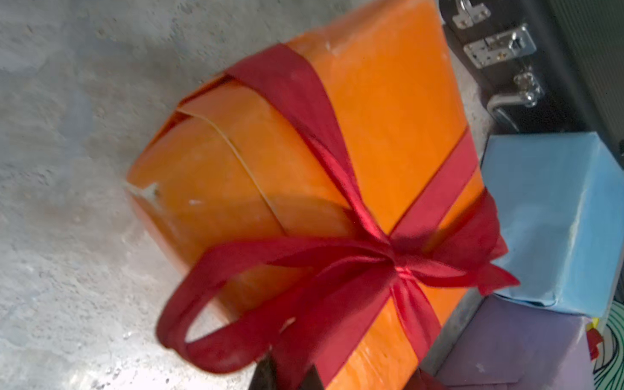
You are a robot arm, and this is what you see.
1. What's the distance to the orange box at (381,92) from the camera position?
Approximately 108 mm.
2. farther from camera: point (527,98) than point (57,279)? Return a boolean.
True
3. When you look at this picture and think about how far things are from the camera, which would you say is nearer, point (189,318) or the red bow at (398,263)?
Point (189,318).
